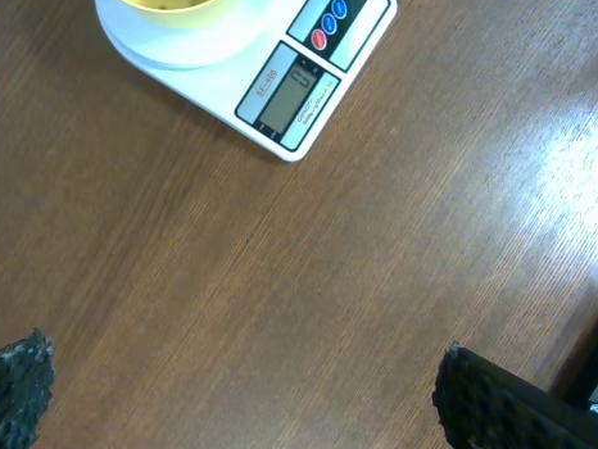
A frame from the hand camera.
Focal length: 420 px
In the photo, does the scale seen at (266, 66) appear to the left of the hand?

No.

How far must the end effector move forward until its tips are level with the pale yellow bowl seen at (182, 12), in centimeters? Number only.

21.9

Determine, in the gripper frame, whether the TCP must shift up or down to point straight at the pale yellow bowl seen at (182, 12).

up

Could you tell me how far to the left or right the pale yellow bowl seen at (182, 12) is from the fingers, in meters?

left by 0.042

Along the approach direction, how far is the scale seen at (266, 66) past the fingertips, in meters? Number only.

0.263

